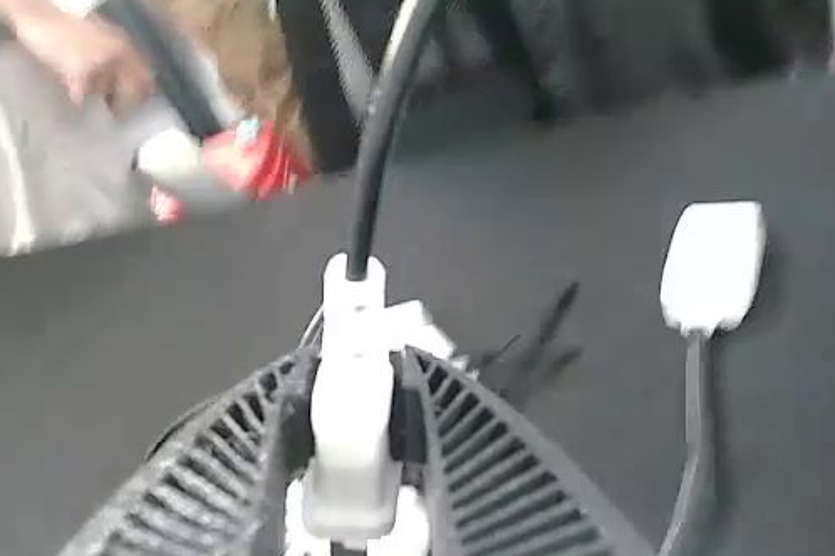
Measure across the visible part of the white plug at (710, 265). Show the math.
Physical span ≈ 3.6 cm
Endpoints: (666, 257), (758, 275)
Span in the image = √((758 − 666)² + (275 − 257)²) = 94 px
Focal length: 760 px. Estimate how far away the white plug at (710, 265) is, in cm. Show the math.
Depth = focal length × physical span / span in the image = 760 × 3.6 / 94 = 29.1 cm
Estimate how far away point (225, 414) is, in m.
0.11
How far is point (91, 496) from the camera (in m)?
0.38
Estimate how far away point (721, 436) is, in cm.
25.8
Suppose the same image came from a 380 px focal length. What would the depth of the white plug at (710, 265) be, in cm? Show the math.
Depth = focal length × physical span / span in the image = 380 × 3.6 / 94 = 14.6 cm
